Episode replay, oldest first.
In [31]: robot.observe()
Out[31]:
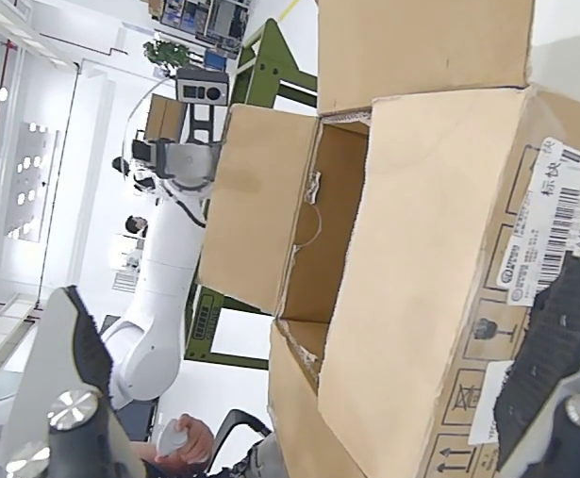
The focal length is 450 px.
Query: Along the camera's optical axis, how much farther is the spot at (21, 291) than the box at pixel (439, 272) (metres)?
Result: Relative to the camera, the spot at (21, 291) is deeper than the box at pixel (439, 272) by 6.61 m.
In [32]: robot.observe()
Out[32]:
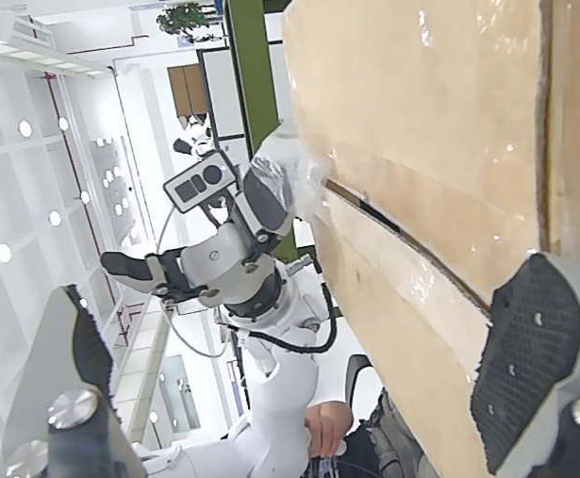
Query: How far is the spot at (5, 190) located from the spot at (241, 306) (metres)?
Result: The 3D distance between the spot at (5, 190) and the spot at (241, 306) comes to 6.73 m.
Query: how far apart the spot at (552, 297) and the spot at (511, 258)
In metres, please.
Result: A string stretched from the spot at (552, 297) to the spot at (511, 258) would measure 0.03 m.
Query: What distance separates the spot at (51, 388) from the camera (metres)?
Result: The spot at (51, 388) has a depth from the camera of 0.09 m.
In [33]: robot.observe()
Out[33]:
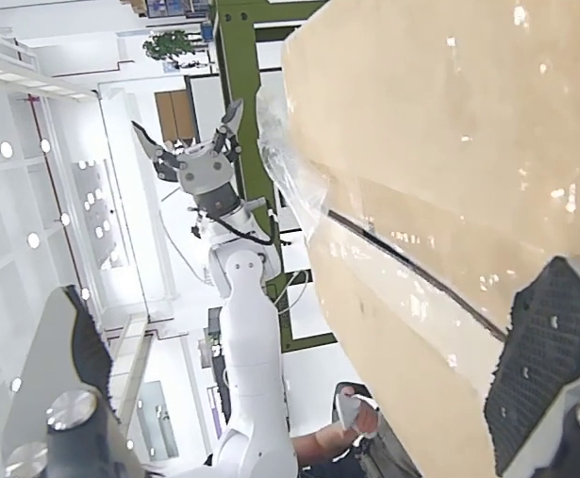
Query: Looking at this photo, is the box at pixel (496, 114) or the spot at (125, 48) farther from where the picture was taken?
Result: Out of the box at pixel (496, 114) and the spot at (125, 48), the one further from the camera is the spot at (125, 48).
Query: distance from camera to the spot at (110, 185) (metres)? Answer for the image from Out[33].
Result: The depth at the spot at (110, 185) is 6.82 m.
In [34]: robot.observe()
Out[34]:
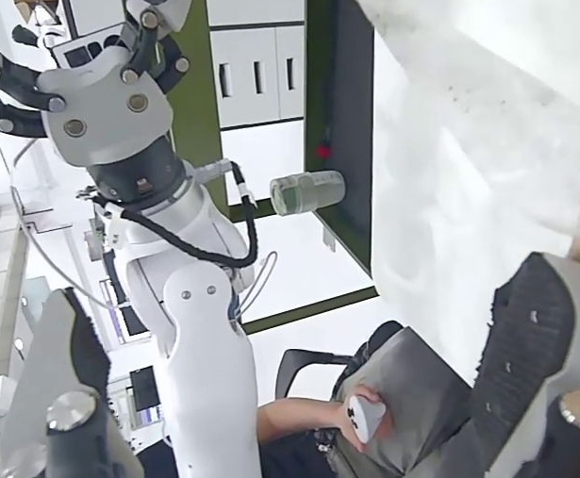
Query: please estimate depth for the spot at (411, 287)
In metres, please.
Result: From the viewpoint of this photo, the spot at (411, 287) is 0.45 m away.
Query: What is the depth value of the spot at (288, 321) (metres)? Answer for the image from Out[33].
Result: The range from the camera to the spot at (288, 321) is 0.91 m.
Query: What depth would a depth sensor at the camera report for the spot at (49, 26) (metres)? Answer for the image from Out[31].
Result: Relative to the camera, the spot at (49, 26) sits at a depth of 6.69 m.
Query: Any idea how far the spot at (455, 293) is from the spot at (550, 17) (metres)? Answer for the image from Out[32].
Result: A string stretched from the spot at (455, 293) to the spot at (550, 17) would measure 0.09 m.
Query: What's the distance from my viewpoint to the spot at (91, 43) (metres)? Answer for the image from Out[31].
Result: The depth of the spot at (91, 43) is 6.63 m.
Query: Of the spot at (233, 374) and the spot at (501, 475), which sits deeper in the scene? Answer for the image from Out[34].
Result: Of the spot at (233, 374) and the spot at (501, 475), the one farther from the camera is the spot at (233, 374).
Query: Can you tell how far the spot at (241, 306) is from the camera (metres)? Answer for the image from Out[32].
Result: The camera's distance to the spot at (241, 306) comes out to 0.40 m.
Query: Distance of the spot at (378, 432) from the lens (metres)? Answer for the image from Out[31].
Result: The camera sees the spot at (378, 432) at a depth of 0.26 m.
